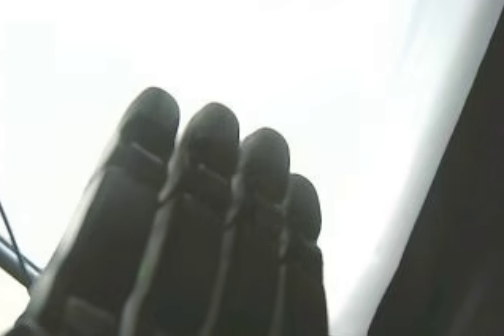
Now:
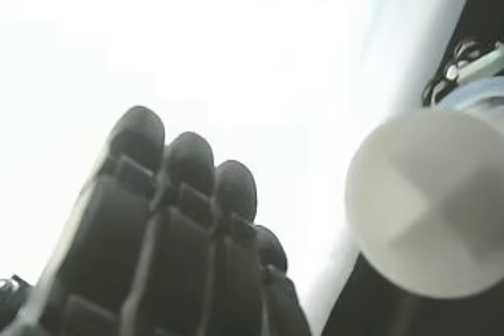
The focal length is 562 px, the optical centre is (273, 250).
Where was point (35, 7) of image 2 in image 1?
[92, 19]
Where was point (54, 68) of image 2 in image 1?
[111, 75]
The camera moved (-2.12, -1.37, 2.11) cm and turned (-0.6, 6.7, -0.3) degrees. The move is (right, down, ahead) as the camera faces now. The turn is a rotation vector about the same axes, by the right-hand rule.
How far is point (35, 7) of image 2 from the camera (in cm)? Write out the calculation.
Match in image 1: (92, 19)
Lens distortion: too large to triangulate
Depth by eye ~ 43.0 cm
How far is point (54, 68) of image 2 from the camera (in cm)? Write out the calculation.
Match in image 1: (111, 75)
Lens distortion: too large to triangulate
Depth by eye ~ 46.3 cm
